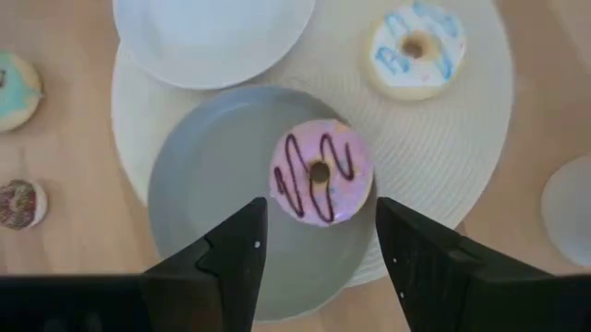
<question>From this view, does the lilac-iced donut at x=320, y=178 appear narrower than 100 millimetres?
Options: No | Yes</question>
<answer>Yes</answer>
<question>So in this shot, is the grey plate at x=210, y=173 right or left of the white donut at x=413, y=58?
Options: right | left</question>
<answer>left</answer>
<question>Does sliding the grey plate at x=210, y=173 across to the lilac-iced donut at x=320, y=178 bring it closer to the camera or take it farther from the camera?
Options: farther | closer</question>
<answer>closer</answer>
